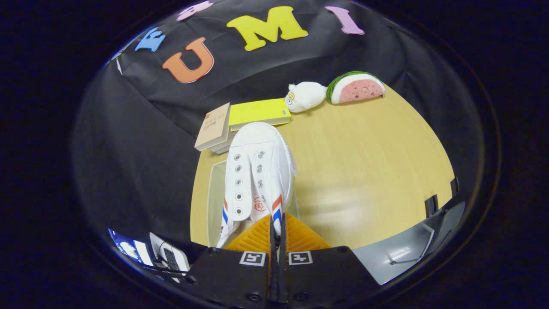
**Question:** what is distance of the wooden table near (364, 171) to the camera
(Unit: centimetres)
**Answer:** 35

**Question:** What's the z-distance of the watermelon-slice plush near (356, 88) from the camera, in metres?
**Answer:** 0.42

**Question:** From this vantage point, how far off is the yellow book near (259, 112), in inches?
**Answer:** 22

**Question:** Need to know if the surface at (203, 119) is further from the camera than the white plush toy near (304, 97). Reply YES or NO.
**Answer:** YES

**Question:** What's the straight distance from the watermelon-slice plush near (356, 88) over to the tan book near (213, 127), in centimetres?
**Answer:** 64

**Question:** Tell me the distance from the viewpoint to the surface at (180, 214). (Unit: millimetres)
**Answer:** 691

